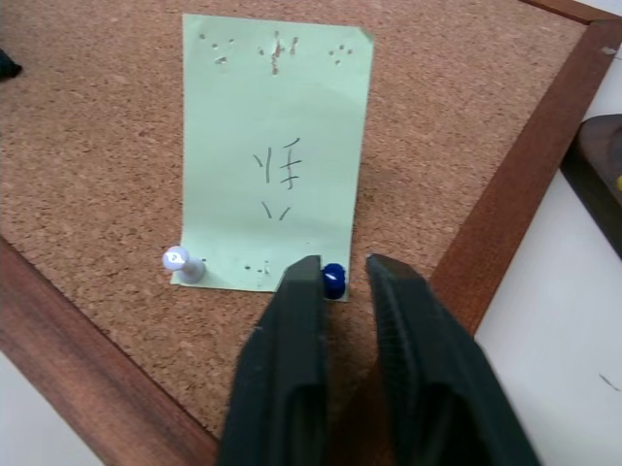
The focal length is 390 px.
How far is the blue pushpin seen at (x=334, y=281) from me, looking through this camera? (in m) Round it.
around 0.10 metres

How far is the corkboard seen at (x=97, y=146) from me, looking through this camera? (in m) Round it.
around 0.13 metres

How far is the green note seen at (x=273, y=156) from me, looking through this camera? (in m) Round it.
around 0.11 metres

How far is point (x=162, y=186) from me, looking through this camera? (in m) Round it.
around 0.12 metres

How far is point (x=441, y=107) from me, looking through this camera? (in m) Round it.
around 0.16 metres

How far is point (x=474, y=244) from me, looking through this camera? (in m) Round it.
around 0.12 metres

